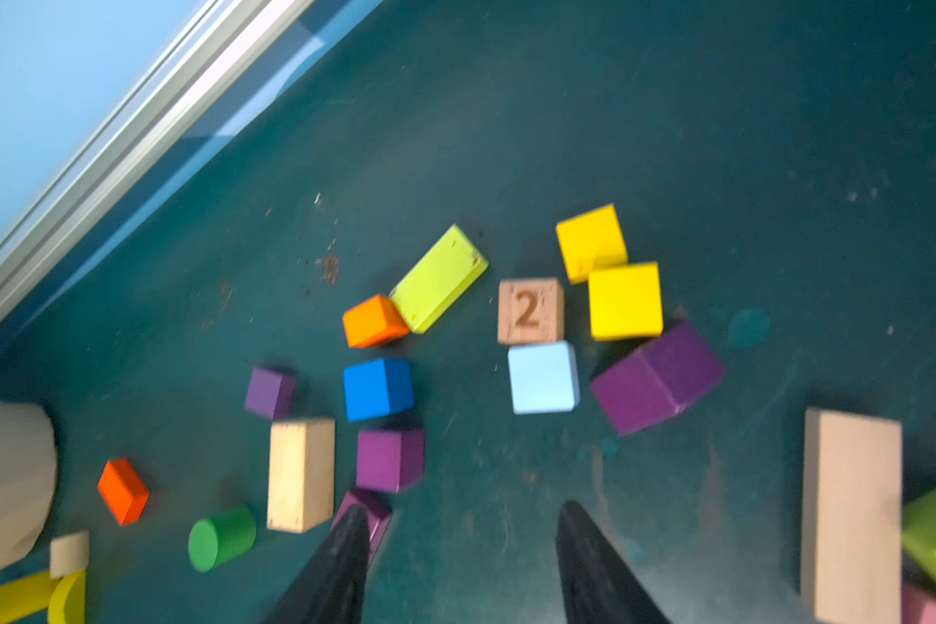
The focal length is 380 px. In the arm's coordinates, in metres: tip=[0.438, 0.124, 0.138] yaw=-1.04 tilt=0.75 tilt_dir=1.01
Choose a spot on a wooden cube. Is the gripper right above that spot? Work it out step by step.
Wooden cube: at (528, 310)
Going straight down, the gripper lands at: (544, 458)
Error right in the picture ≈ -0.001 m
Error up in the picture ≈ 0.071 m
Picture right, in the arm's axes = (cos(yaw), sin(yaw)) = (cos(-1.04), sin(-1.04)) = (0.506, -0.862)
Picture up, in the arm's axes = (-sin(yaw), cos(yaw)) = (0.862, 0.506)
Move = error right × picture right + error up × picture up = -0.001 × (0.506, -0.862) + 0.071 × (0.862, 0.506) = (0.061, 0.037) m
Target = tip + move = (0.438, 0.124) + (0.061, 0.037) = (0.499, 0.161) m
Distance to move = √(0.061² + 0.037²) = 0.071 m
Lined up (within 0.02 m)? 0.071 ≥ 0.02, so no
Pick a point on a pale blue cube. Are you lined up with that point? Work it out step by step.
Pale blue cube: at (542, 377)
Going straight down, the gripper lands at: (544, 458)
Error right in the picture ≈ 0.005 m
Error up in the picture ≈ 0.040 m
Picture right, in the arm's axes = (cos(yaw), sin(yaw)) = (cos(-1.04), sin(-1.04)) = (0.506, -0.862)
Picture up, in the arm's axes = (-sin(yaw), cos(yaw)) = (0.862, 0.506)
Move = error right × picture right + error up × picture up = 0.005 × (0.506, -0.862) + 0.040 × (0.862, 0.506) = (0.037, 0.016) m
Target = tip + move = (0.438, 0.124) + (0.037, 0.016) = (0.475, 0.140) m
Distance to move = √(0.037² + 0.016²) = 0.040 m
Lined up (within 0.02 m)? 0.040 ≥ 0.02, so no
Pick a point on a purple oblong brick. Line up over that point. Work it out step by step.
Purple oblong brick: at (656, 377)
Going straight down, the gripper lands at: (544, 458)
Error right in the picture ≈ 0.055 m
Error up in the picture ≈ 0.040 m
Picture right, in the arm's axes = (cos(yaw), sin(yaw)) = (cos(-1.04), sin(-1.04)) = (0.506, -0.862)
Picture up, in the arm's axes = (-sin(yaw), cos(yaw)) = (0.862, 0.506)
Move = error right × picture right + error up × picture up = 0.055 × (0.506, -0.862) + 0.040 × (0.862, 0.506) = (0.062, -0.027) m
Target = tip + move = (0.438, 0.124) + (0.062, -0.027) = (0.500, 0.097) m
Distance to move = √(0.062² + (-0.027)²) = 0.068 m
Lined up before moving (within 0.02 m)? 0.068 ≥ 0.02, so no
